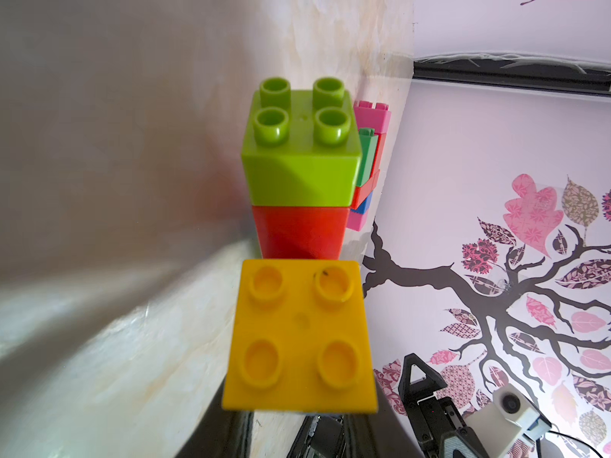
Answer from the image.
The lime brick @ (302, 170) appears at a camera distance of 7.1 cm.
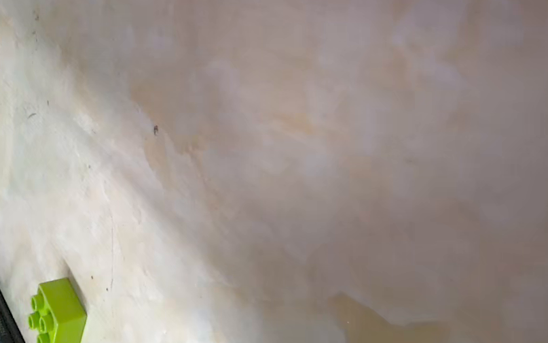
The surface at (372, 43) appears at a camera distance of 12.6 cm.
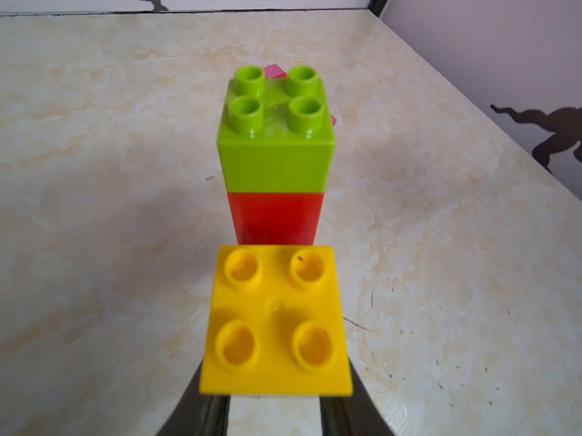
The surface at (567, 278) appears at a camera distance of 37.6 cm.
